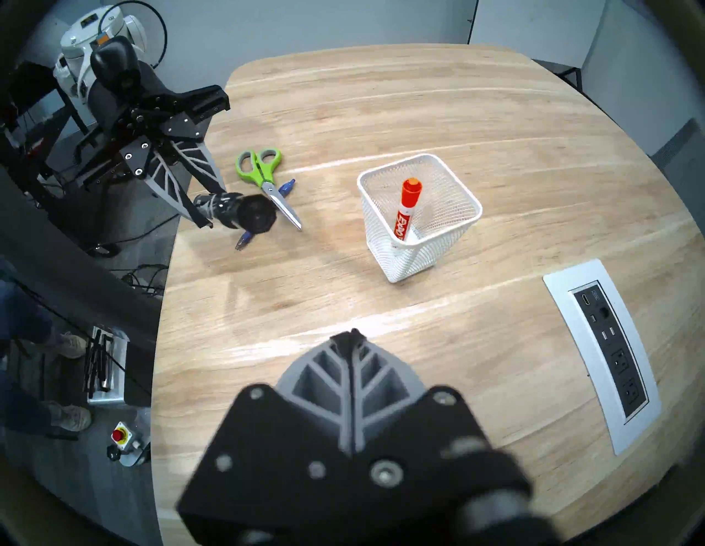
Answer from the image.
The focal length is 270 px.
Query: I want to know how far the slim blue pen @ (287, 186) is from the camera. No need to be exact. Don't use digits.
Result: Forty centimetres.
Query: How far into the scene is the orange-capped marker @ (409, 201), counting from the camera? No need to be exact. Don't use digits.
Result: Twenty-six centimetres.
Query: Is the spot at pixel (400, 8) nearer to the point the photo was taken from than the green-handled scissors @ (266, 174)? (Y/N)
Result: N.
Query: Depth estimate for the spot at pixel (544, 330), please. No need to be exact. Don't use digits.
Result: Twenty-nine centimetres.
